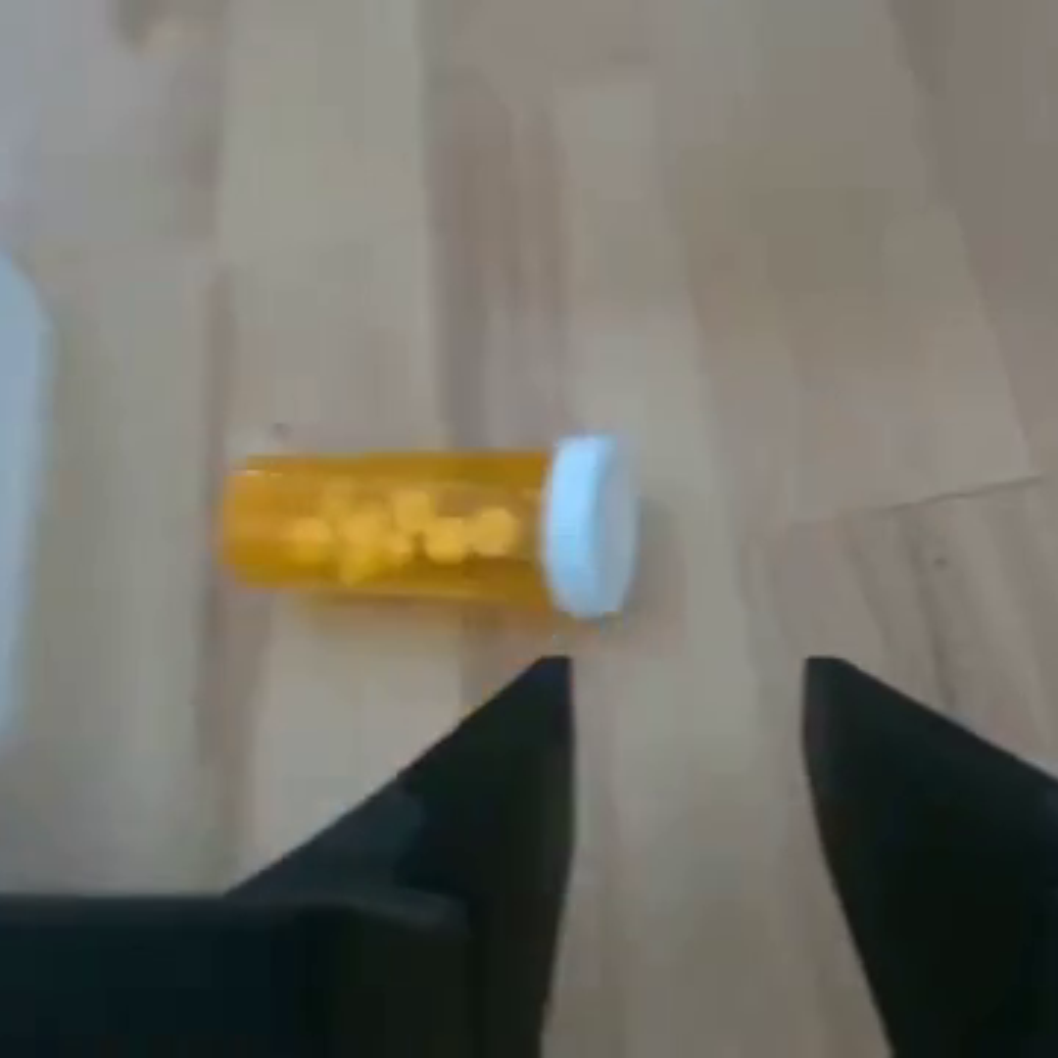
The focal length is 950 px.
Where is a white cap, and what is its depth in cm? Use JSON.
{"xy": [589, 512], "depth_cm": 13.5}
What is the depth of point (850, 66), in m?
0.181
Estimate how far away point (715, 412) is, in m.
0.161
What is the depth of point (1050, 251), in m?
0.158
